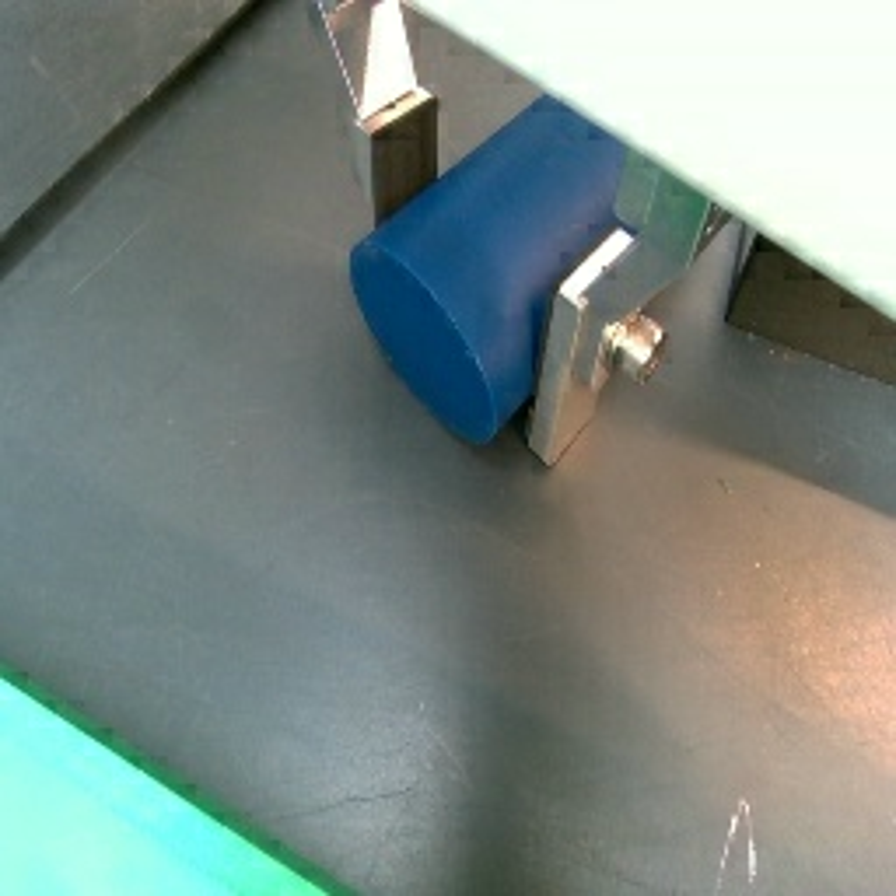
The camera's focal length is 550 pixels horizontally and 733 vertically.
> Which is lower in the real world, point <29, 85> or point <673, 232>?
point <29, 85>
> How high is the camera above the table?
~116 mm
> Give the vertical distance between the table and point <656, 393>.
~0 mm
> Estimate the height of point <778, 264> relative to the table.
~19 mm
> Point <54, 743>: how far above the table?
~49 mm
